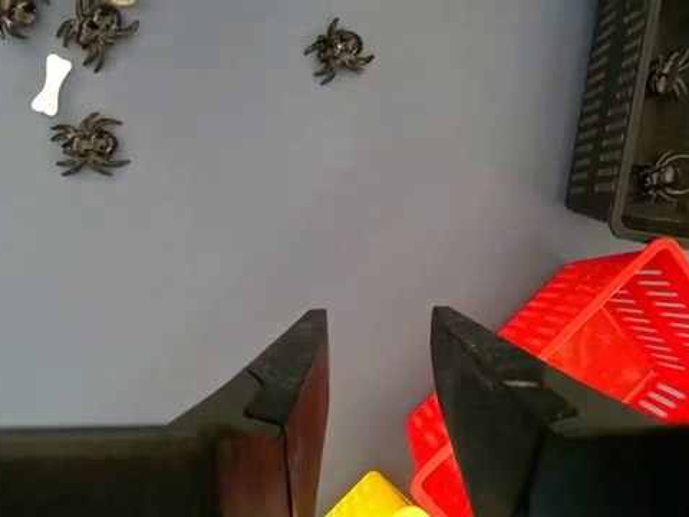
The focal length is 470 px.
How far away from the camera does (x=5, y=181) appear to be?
0.647ft

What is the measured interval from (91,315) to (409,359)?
15.5 cm

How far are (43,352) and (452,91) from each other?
23.1 cm

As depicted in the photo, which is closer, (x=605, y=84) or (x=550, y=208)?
(x=605, y=84)

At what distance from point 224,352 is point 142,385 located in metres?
0.04

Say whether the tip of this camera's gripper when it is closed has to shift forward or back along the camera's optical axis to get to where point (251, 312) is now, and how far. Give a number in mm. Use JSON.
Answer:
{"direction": "forward", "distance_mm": 114}

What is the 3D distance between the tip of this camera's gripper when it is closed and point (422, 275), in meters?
0.13

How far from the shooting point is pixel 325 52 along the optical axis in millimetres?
218

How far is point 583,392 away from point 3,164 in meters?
0.23

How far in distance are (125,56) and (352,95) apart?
4.08 inches

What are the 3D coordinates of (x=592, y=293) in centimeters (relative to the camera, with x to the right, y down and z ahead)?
(10.8, 1.5, 20.4)

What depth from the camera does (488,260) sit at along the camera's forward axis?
24.5cm

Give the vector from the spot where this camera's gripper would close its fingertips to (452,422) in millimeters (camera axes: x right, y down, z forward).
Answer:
(13, 14, -19)

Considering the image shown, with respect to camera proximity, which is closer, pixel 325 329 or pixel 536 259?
pixel 325 329

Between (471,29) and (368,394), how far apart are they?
0.626 feet

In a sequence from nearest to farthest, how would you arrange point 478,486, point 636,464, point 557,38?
point 636,464, point 478,486, point 557,38

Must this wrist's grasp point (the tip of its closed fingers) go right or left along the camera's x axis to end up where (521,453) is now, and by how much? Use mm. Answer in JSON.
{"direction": "right", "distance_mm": 17}

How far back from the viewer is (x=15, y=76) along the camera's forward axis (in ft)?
0.64

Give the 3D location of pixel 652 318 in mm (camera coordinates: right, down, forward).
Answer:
(157, 30, 239)

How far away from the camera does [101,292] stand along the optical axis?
209 millimetres

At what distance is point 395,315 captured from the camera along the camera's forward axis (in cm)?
23.8

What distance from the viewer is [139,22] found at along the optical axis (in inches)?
7.94

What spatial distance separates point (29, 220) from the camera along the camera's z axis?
200 mm

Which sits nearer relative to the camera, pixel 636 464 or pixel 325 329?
pixel 636 464

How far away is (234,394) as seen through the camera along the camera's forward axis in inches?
2.57

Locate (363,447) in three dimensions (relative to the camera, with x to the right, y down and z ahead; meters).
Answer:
(0.010, 0.098, 0.240)

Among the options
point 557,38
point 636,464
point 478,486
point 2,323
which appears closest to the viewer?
point 636,464
